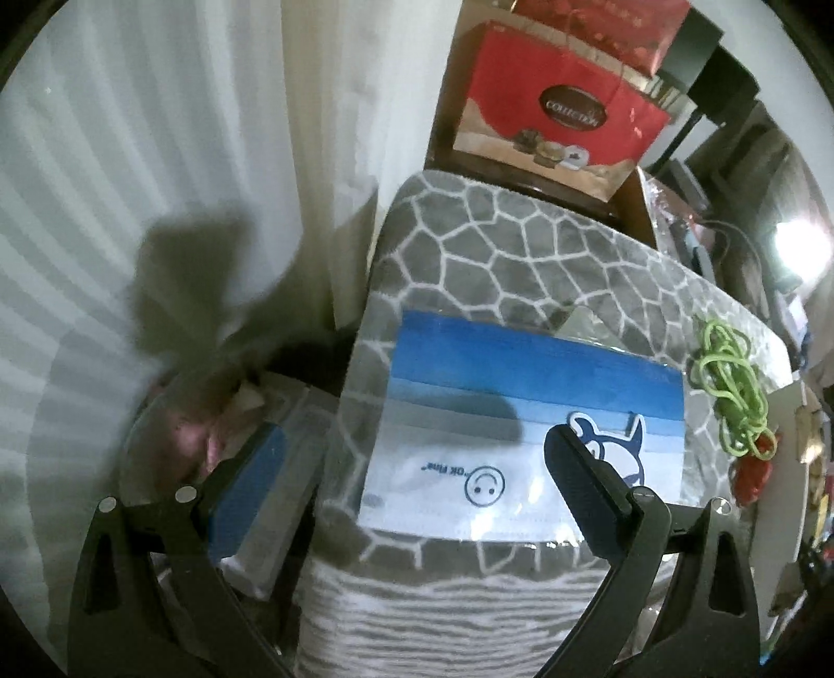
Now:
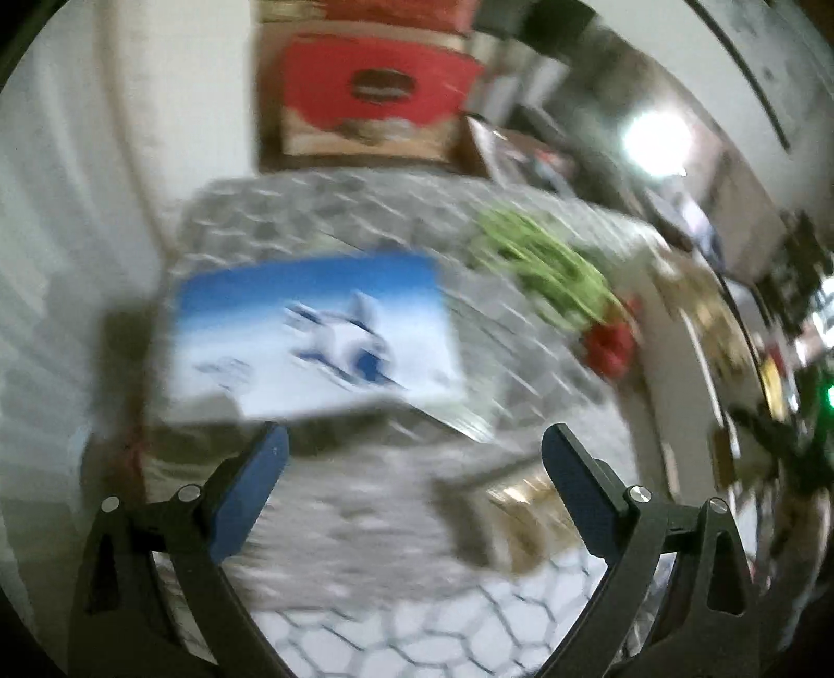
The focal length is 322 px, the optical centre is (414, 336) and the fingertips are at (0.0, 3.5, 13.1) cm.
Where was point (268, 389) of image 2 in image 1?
[523, 509]
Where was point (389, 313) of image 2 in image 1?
[650, 439]
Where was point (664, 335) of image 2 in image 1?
[785, 470]
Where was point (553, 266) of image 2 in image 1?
[740, 391]
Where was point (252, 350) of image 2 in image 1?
[508, 455]
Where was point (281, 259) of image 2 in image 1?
[538, 327]
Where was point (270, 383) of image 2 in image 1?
[526, 503]
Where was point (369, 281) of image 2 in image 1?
[635, 392]
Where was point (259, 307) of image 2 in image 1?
[521, 395]
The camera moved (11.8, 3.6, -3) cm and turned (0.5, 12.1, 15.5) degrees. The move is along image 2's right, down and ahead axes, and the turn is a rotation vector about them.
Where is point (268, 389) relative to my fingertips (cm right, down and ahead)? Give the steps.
Same point in image 1: (523, 509)
Lens distortion: too large to triangulate
Depth: about 15.2 cm
Right of the camera: about -7.5 cm
Down from the camera: about 2.7 cm
From the fingertips = (right, down, depth) - fingertips = (-7.5, 2.7, 15.2) - (0.0, 3.5, 13.1) = (-7.5, -0.8, 2.1) cm
If I closed now, would that point be between the fingertips? no
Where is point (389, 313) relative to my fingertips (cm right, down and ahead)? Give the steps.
Same point in image 1: (650, 439)
Lens distortion: too large to triangulate
Depth: about 18.2 cm
Right of the camera = (x - centre x) * depth / focal length = (389 - 414) * 18.2 / 322 = -1.4 cm
Down from the camera = (y - centre y) * depth / focal length = (313 - 336) * 18.2 / 322 = -1.3 cm
From the fingertips = (right, down, depth) - fingertips = (-1.4, -1.3, 18.2) - (0.0, 3.5, 13.1) = (-1.4, -4.8, 5.1) cm
If I closed now, would that point be between the fingertips? no
